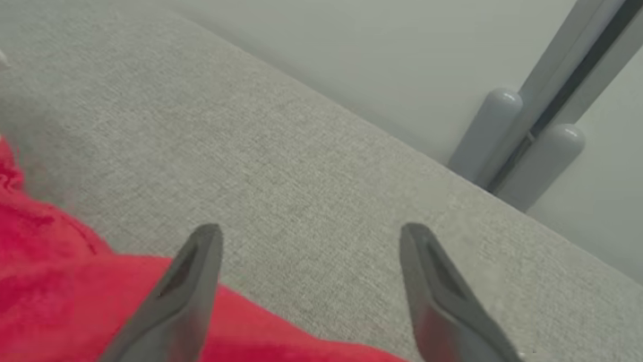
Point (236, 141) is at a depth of 20.8 cm.
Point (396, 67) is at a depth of 51.1 cm.
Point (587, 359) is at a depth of 16.6 cm.
